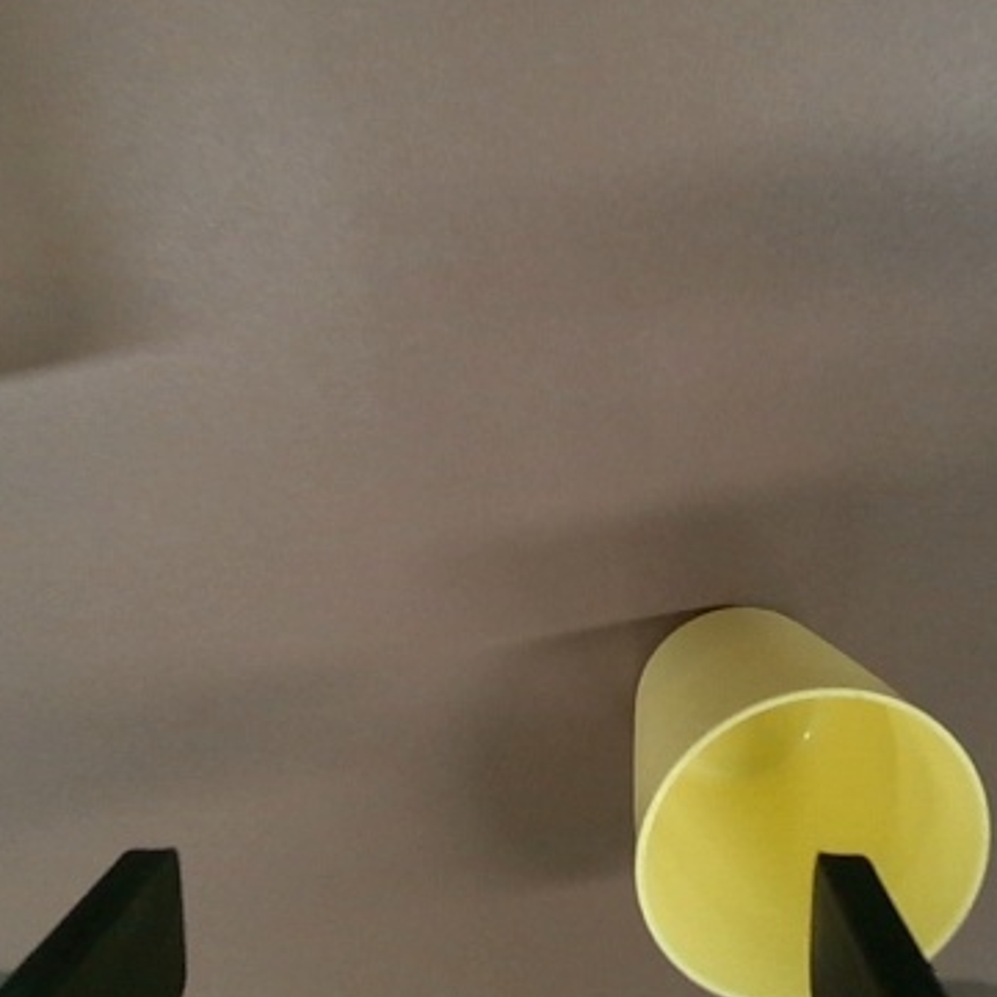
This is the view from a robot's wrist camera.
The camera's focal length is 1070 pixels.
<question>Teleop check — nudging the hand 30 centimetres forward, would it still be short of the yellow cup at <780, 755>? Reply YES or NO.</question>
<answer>NO</answer>
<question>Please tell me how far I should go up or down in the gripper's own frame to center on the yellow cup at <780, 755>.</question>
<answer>Move 2.1 centimetres down.</answer>
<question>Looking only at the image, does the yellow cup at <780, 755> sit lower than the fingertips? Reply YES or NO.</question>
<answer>NO.</answer>
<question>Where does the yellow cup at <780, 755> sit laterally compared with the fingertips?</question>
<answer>Maybe 7.2 centimetres right.</answer>
